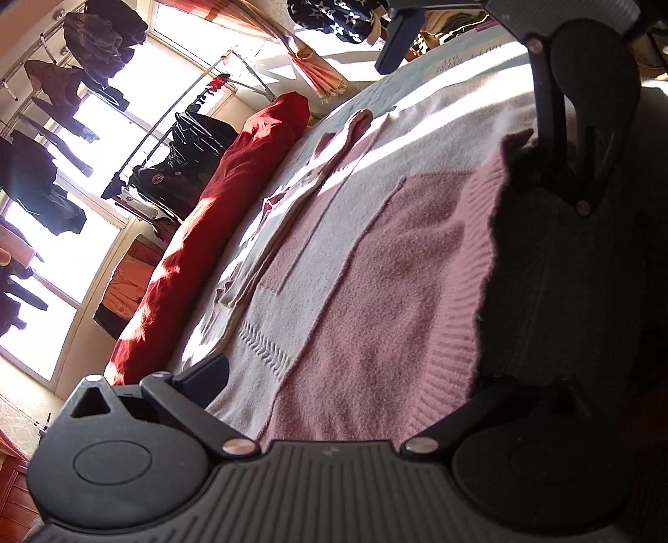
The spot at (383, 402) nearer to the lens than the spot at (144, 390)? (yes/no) no
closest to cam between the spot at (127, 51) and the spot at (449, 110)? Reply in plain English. I'd say the spot at (449, 110).
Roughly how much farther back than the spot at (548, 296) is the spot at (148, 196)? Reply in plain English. The gap is 1.357 m.
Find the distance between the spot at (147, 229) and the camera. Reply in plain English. 2.062 m.
